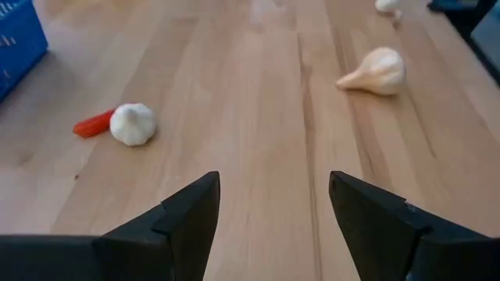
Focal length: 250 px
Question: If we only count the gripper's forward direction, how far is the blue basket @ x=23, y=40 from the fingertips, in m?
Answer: 0.181 m

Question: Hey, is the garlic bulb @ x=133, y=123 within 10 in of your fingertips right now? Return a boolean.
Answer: True

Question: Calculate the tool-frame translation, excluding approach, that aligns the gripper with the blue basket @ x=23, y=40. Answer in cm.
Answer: 24.5 cm left and 6.7 cm up

